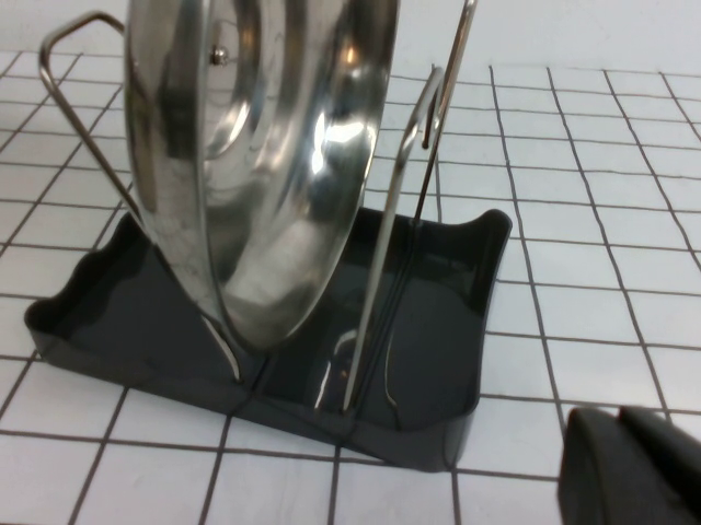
I need the actual distance from pixel column 573, row 22 to the dark grey tray at column 439, row 361, not the on-screen one. Tell me briefly.
=> Somewhere around 35.6 centimetres.
I need the actual distance from pixel column 450, row 330 to pixel column 523, row 135, not the on-screen one. Tell me briefly.
=> Somewhere around 21.6 centimetres.
I need the actual distance from pixel column 149, row 430 to pixel column 181, row 126, not the on-screen one. Tell me briefly.
=> Somewhere around 17.7 centimetres.
I need the actual distance from pixel column 549, row 139 to pixel column 654, row 298, not the on-screen one. Tell me briefly.
=> Somewhere around 16.4 centimetres.
Which of these is closer to the viewer: pixel column 549, row 139 or pixel column 149, row 430? Answer in a sentence.
=> Pixel column 149, row 430 is closest.
checking depth order, the dark grey tray at column 439, row 361 or pixel column 523, row 135 nearer the camera? Tell me briefly.
=> The dark grey tray at column 439, row 361, I think.
What's the range from the camera to pixel column 573, row 22? Tell me briefly.
=> Approximately 54.2 centimetres.
For pixel column 181, row 126 and pixel column 654, row 298, which is farther from the camera? Tell me briefly.
=> Farther: pixel column 654, row 298
